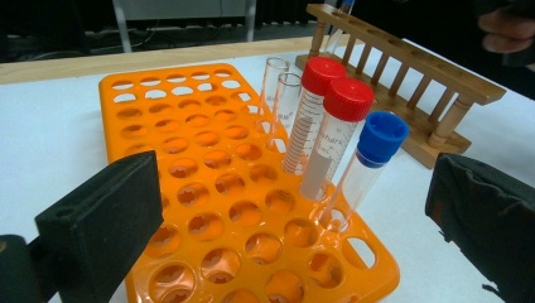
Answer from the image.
The wooden rack at pixel (433, 138) is the goal; which way does the red cap at pixel (348, 101) move relative to the camera: farther or closer?
[A] closer [B] farther
B
Can you tell whether the orange rack at pixel (240, 249) is farther from the camera or closer to it than the wooden rack at pixel (433, 138)?
[A] closer [B] farther
A
Picture-wise, does getting the orange rack at pixel (240, 249) to the wooden rack at pixel (433, 138) require moving it down or up?
[A] up [B] down
A
In the robot's view, is the red cap at pixel (348, 101) wider than 30 mm?
[A] No [B] Yes
A
The red cap at pixel (348, 101): which way does the wooden rack at pixel (433, 138) have to move to get there, right or left?
[A] right [B] left
B
can you tell me if the red cap at pixel (348, 101) is down or up from the orange rack at pixel (240, 249) in the picture?
[A] down [B] up
B
